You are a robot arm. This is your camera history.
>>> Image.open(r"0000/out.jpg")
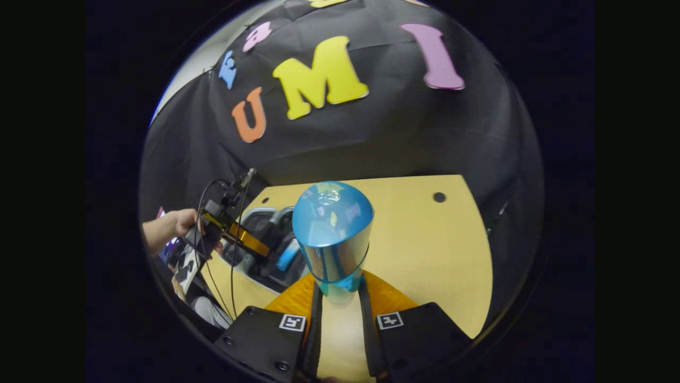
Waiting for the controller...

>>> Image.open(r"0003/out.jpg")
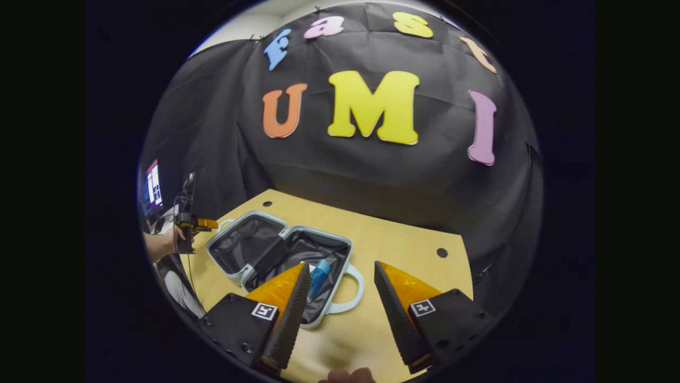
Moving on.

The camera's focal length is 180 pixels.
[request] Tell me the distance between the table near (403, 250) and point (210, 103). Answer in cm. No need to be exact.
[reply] 117
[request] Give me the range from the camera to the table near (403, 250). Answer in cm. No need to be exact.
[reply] 60
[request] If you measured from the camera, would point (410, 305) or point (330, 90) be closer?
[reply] point (410, 305)
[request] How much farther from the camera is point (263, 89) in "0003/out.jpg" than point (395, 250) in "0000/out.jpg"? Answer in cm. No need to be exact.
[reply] 11
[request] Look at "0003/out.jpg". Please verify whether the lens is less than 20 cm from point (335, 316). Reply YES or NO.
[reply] NO
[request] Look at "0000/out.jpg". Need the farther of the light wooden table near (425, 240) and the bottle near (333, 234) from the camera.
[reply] light wooden table
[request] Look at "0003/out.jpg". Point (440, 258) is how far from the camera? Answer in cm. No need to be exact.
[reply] 54
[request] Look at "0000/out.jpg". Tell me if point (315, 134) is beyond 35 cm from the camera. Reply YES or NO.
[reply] YES
